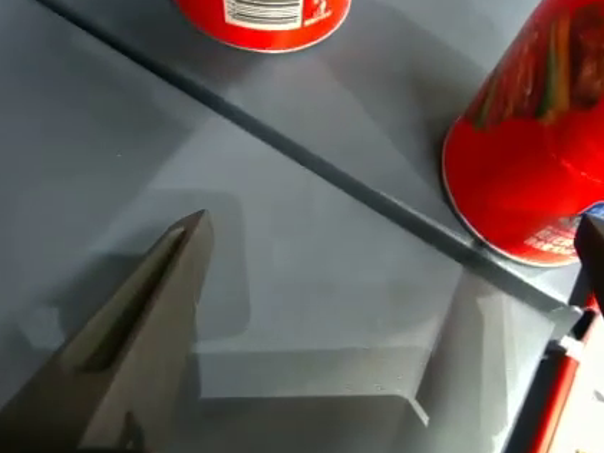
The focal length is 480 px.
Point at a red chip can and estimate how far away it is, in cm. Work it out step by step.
Pixel: (263, 17)
Opposite edges: (190, 18), (343, 18)
Apparent size = 343 − 190 = 153 px
Physical size ≈ 5.5 cm
Depth = focal length × physical size / apparent size = 480 × 5.5 / 153 = 17.3 cm
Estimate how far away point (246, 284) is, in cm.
14.5
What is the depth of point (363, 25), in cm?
18.7
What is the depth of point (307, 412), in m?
0.135
